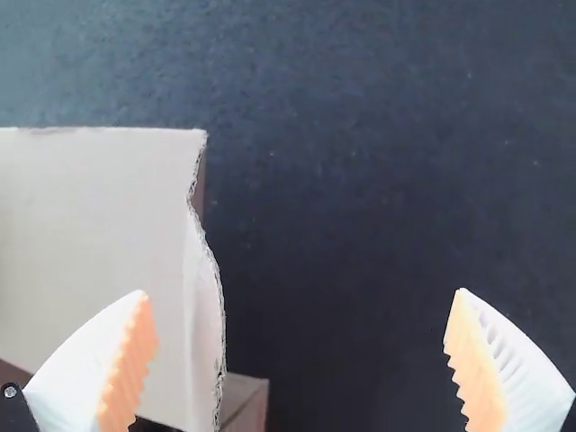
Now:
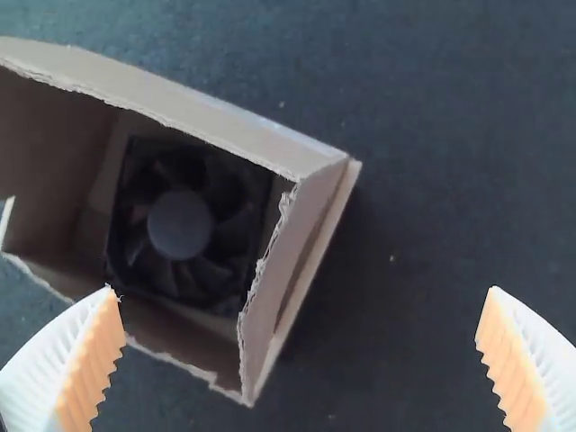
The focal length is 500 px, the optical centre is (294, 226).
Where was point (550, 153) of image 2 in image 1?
[505, 286]
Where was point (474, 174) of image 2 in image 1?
[407, 346]
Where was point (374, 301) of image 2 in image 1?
out of view
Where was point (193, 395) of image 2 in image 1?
out of view
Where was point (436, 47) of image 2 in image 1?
[329, 199]
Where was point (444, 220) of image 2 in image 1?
[380, 405]
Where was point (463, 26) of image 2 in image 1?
[359, 154]
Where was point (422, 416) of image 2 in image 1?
out of view
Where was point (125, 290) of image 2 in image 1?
out of view
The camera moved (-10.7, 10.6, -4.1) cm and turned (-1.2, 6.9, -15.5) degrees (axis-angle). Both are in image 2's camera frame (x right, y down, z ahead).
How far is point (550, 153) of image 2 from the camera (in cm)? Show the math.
In image 1: (505, 286)
Lens distortion: too large to triangulate
Estimated depth ≈ 30.4 cm
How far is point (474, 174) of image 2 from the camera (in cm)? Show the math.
In image 1: (407, 346)
Lens distortion: too large to triangulate
Estimated depth ≈ 30.8 cm
